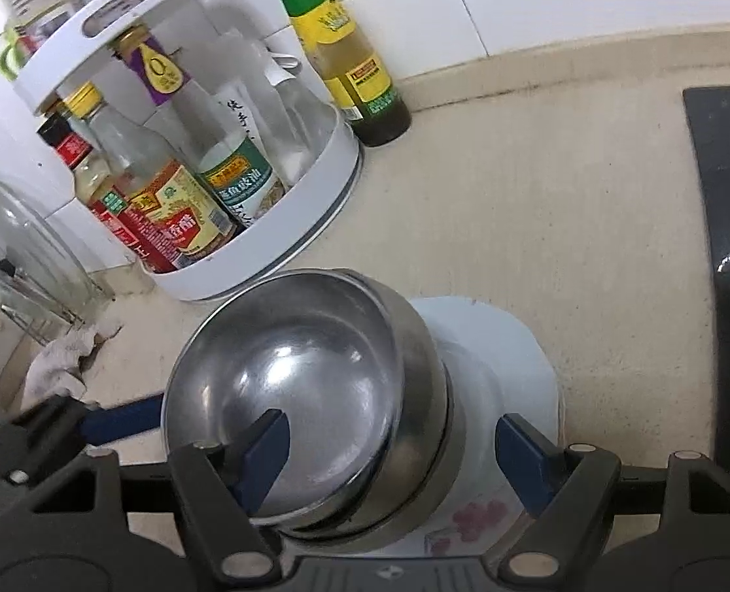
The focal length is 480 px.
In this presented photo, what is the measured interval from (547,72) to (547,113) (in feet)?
0.23

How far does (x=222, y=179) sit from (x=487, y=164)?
0.825 feet

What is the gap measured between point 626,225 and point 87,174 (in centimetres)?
48.6

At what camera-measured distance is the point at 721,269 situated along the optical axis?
0.24 m

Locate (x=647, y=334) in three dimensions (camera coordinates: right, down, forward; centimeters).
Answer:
(16.5, 2.2, 24.7)

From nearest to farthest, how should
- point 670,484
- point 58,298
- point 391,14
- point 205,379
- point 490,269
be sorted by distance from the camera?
point 670,484 → point 205,379 → point 490,269 → point 391,14 → point 58,298

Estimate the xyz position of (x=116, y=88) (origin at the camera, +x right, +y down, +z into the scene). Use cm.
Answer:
(-30.6, -25.4, 49.7)

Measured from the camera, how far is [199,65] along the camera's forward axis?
1.401ft

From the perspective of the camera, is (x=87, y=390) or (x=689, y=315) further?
(x=87, y=390)

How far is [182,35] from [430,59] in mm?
378

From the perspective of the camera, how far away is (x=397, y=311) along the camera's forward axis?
171 mm

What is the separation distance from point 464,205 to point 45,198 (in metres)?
0.56

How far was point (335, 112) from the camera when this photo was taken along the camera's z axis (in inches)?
21.31

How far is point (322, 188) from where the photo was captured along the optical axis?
1.577 feet

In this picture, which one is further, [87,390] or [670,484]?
[87,390]

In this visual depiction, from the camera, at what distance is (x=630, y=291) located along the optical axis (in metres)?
0.27

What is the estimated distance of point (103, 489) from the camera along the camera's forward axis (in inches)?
2.76

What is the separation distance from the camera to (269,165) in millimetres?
472

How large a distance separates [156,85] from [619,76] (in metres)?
0.46

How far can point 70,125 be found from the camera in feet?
1.33

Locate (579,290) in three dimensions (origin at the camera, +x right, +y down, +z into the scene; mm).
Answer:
(139, -4, 293)

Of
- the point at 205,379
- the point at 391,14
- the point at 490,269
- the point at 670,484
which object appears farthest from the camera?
the point at 391,14

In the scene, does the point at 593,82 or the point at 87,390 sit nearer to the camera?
the point at 593,82
